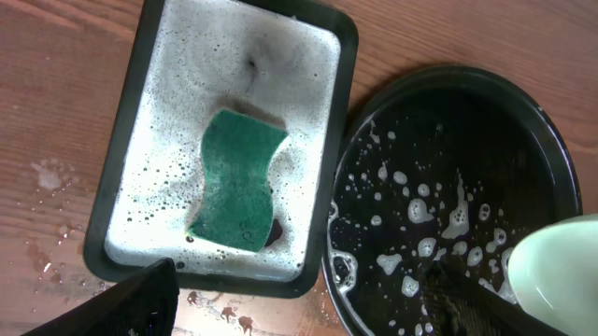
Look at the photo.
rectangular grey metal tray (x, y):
(131,159)
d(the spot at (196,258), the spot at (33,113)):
18.2 centimetres.
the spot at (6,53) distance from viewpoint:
24.7 centimetres.
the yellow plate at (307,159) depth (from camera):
No yellow plate in this image.
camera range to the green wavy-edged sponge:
26.0 centimetres.
